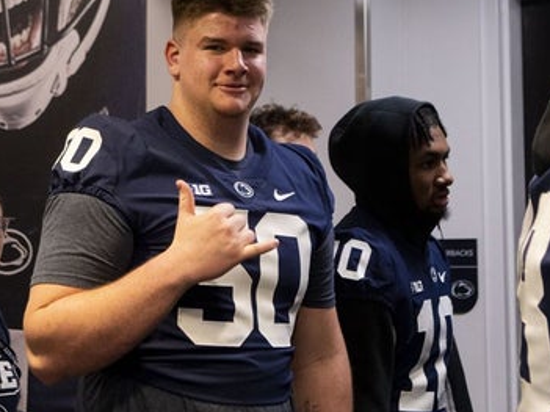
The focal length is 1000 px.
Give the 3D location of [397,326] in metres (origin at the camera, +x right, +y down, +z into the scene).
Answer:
(0.25, 0.25, 2.08)

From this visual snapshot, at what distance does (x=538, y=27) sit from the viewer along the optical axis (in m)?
2.98

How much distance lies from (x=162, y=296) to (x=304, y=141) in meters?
1.30

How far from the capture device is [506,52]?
292 centimetres

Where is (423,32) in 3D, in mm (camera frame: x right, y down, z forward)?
(441, -517, 2979)

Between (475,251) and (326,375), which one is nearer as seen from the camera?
(326,375)

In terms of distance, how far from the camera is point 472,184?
2868mm

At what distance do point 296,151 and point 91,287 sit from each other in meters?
0.54

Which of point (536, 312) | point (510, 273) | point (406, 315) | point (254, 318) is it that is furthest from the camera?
point (510, 273)

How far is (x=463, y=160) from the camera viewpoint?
2884 millimetres

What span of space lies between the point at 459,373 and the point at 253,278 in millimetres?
957

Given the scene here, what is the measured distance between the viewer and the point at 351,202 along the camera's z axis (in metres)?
2.83

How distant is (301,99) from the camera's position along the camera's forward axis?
2.89m

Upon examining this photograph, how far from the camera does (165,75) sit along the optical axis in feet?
9.71

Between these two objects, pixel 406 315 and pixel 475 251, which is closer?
pixel 406 315

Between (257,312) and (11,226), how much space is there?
76.8 inches

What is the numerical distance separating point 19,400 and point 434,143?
1.62 meters

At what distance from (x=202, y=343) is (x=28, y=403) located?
1913mm

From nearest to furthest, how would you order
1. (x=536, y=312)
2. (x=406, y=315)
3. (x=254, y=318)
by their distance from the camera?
(x=536, y=312), (x=254, y=318), (x=406, y=315)

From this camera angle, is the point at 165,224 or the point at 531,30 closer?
the point at 165,224

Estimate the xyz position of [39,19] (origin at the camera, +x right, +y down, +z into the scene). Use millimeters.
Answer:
(-788, -626, 3308)

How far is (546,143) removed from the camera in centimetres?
135

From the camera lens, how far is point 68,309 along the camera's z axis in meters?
1.39
